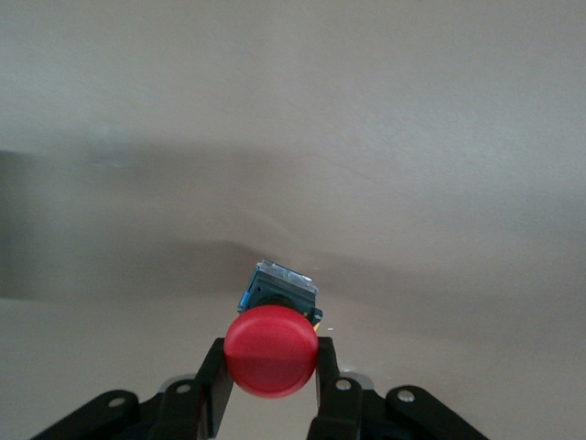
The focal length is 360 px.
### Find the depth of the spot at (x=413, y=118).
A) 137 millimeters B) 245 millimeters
B

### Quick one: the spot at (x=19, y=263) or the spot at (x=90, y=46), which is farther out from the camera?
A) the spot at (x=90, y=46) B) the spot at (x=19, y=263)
B

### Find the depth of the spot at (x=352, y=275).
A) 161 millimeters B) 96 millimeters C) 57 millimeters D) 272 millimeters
D

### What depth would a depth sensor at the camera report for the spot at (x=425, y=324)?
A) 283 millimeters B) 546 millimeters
A

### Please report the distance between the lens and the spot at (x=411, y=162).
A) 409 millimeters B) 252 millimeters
B

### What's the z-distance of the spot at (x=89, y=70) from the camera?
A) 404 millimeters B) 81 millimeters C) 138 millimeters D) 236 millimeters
D

